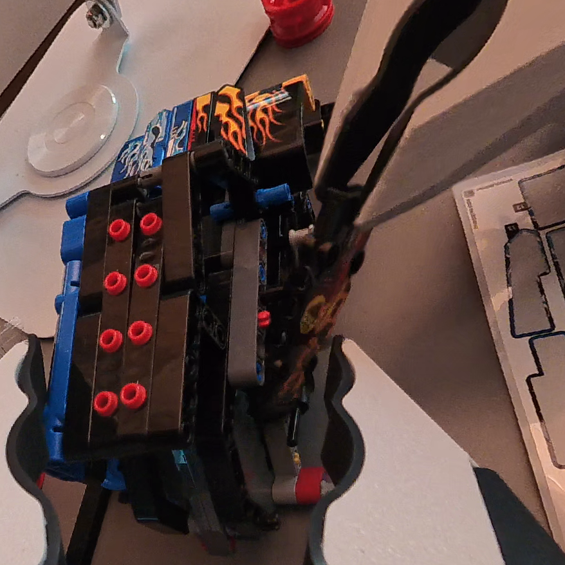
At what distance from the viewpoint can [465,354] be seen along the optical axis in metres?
0.185

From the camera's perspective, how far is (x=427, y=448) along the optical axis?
0.095 m

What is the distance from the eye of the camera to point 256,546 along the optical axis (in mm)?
166

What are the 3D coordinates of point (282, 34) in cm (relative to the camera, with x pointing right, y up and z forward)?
(-0.5, 11.5, 29.0)

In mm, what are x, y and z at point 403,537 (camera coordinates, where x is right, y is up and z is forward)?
(18, -38, 74)

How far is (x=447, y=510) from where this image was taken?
81 millimetres

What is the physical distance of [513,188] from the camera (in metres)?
0.213

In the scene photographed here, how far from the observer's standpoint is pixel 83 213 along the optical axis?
0.150 metres

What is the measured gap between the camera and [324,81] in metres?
0.273

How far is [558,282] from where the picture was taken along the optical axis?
19.0 cm

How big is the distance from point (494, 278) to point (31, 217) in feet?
0.779

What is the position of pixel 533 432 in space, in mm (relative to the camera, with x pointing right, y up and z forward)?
(74, -47, 166)

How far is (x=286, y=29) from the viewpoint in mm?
288
